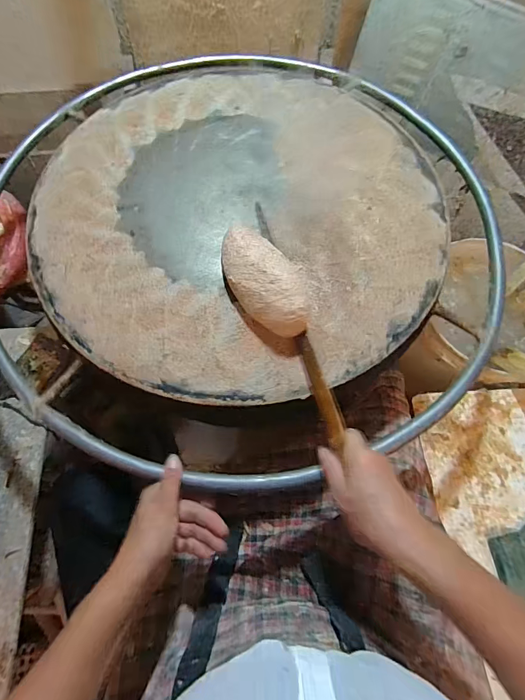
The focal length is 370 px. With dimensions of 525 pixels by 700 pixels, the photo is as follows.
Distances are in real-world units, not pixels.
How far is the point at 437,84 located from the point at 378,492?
85.2 cm

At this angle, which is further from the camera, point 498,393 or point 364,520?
point 498,393

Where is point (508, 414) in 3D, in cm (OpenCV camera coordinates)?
(41.3, 10.2, 67.2)

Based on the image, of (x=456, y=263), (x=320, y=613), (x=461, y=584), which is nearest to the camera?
(x=461, y=584)

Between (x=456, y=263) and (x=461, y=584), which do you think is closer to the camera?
(x=461, y=584)

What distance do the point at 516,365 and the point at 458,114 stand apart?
54.9 cm

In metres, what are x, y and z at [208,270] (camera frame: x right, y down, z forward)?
(-0.078, -0.116, 0.505)

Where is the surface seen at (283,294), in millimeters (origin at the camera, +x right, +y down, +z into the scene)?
(24, -69, 439)

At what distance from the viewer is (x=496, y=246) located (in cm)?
57.6

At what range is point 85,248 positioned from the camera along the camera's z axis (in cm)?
51.2

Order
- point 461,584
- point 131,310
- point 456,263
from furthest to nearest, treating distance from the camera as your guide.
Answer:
1. point 456,263
2. point 131,310
3. point 461,584

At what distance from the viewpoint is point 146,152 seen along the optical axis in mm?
574

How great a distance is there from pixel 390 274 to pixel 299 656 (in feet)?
1.401

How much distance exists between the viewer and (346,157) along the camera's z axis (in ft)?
1.924

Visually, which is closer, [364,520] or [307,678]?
[307,678]

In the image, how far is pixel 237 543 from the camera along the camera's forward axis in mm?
572

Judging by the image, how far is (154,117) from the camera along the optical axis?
1.957 feet

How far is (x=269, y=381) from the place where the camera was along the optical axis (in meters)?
0.465

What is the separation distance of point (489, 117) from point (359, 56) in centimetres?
32.0

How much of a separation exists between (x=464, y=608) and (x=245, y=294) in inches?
13.82

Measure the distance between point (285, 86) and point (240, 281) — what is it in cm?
45.9

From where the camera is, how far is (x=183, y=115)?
60.7 cm

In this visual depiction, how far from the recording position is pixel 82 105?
65.7 cm
